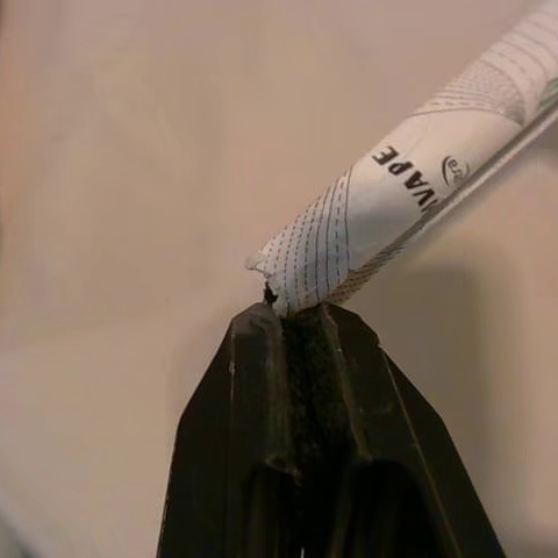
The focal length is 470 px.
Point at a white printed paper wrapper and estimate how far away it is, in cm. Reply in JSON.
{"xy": [410, 179], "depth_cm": 8.3}
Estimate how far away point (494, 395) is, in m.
0.111
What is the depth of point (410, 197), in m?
0.084
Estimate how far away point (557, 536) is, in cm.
9.8
